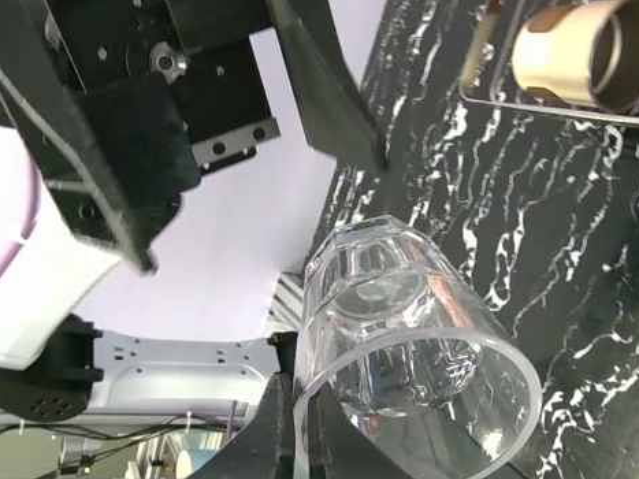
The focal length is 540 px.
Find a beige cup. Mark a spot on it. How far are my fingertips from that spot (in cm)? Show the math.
Where the fingertips would meet: pixel (302, 381), depth ≈ 14.9 cm
Beige cup: pixel (597, 52), depth ≈ 38.1 cm
Ahead = object depth - fingertip depth = 38.1 - 14.9 = 23.2 cm
Right of the fingertips ≈ 20.9 cm
Down from the fingertips ≈ -20.5 cm
Distance = √(ahead² + right² + down²) = √(23.2² + 20.9² + (-20.5)²) = 37.4 cm
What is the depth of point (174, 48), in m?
0.222
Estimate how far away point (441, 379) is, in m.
0.158
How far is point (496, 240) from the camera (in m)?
0.543
